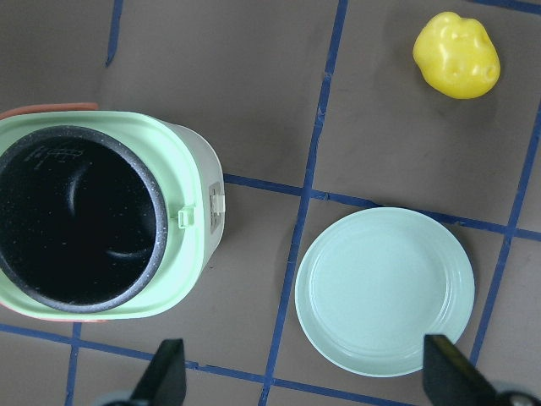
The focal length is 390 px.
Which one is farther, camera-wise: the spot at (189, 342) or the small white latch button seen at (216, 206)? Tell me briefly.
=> The spot at (189, 342).
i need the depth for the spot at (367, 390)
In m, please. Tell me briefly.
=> About 0.485 meters.
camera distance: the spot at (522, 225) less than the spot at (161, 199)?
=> Nope.
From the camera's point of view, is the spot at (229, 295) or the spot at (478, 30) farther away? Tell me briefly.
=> The spot at (229, 295).
